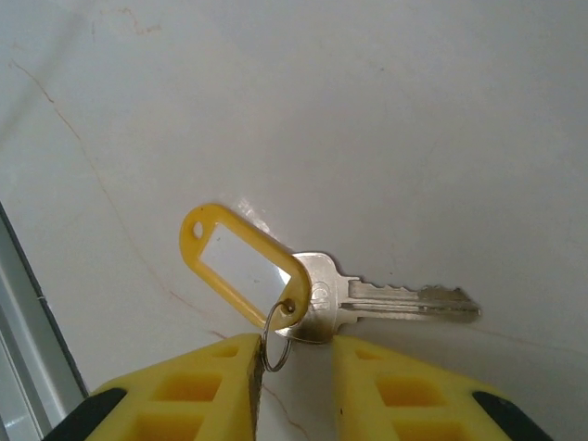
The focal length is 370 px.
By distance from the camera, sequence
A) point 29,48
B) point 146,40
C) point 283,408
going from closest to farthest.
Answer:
point 283,408, point 146,40, point 29,48

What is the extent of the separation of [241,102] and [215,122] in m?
0.01

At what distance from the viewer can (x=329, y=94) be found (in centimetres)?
9.9

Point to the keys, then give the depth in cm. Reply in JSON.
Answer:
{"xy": [387, 300], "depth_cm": 9.0}

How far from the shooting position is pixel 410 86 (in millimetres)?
90

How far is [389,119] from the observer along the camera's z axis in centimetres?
9.2

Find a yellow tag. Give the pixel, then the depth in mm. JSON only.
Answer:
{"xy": [240, 263], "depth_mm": 107}

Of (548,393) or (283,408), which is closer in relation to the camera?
(548,393)

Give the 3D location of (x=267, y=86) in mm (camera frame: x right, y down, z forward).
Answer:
(-8, -39, 106)

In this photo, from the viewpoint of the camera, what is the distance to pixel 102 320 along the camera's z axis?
0.435 ft

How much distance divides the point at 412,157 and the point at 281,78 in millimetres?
44

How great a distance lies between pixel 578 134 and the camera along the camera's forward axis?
7.6 cm

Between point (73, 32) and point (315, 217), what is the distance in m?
0.13

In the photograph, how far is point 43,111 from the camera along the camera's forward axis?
15.1 cm

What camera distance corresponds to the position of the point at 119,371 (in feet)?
0.42

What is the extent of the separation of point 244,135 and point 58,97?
93mm

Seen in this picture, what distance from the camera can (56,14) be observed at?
14.9 cm

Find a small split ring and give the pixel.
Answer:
[275,340]

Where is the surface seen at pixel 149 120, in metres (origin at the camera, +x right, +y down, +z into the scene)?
(-0.050, -0.035, 0.125)

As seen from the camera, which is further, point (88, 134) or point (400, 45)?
point (88, 134)
